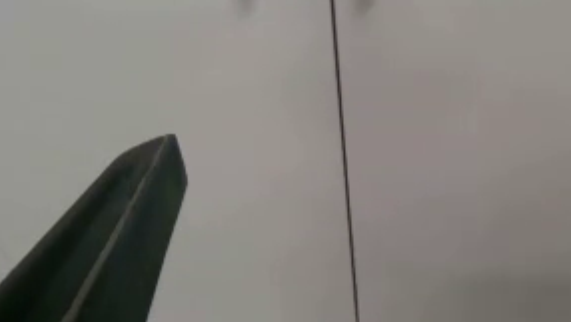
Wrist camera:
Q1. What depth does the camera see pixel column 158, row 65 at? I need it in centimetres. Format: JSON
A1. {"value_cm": 51.2}

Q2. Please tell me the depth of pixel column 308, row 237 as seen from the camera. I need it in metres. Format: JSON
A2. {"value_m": 0.627}

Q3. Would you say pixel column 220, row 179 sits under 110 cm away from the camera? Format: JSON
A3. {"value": true}

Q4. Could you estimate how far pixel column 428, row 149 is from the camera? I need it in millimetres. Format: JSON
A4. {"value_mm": 532}

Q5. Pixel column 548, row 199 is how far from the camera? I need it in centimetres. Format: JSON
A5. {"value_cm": 55.3}

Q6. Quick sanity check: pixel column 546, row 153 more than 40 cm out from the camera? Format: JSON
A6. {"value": true}

